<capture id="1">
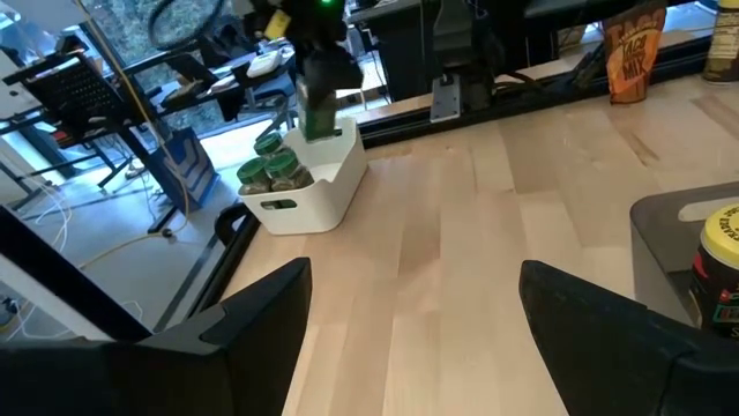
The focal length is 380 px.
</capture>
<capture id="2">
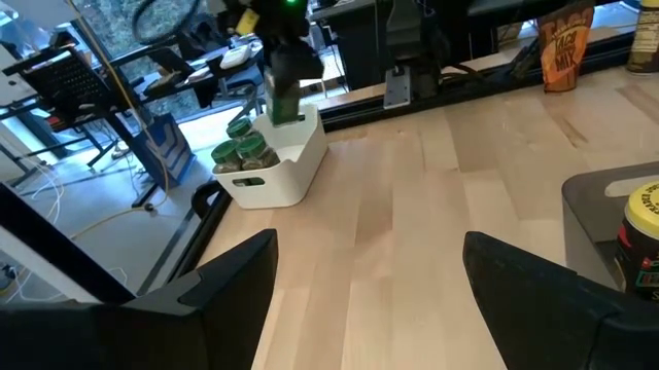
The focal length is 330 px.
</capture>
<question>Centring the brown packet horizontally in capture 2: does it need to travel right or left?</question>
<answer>left</answer>
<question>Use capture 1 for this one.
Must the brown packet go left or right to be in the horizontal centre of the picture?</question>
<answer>left</answer>
